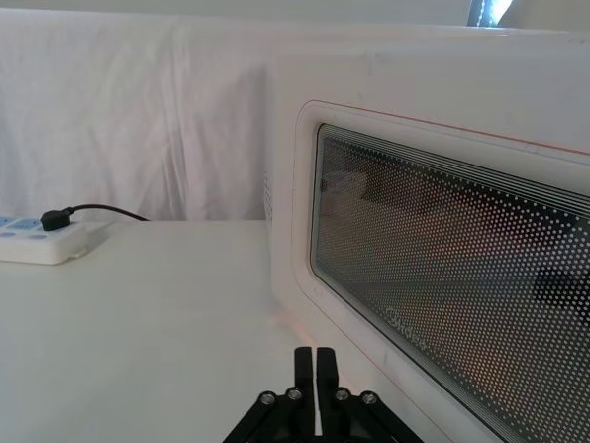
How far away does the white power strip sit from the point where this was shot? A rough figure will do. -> 47 cm.
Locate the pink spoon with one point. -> Not in the image.
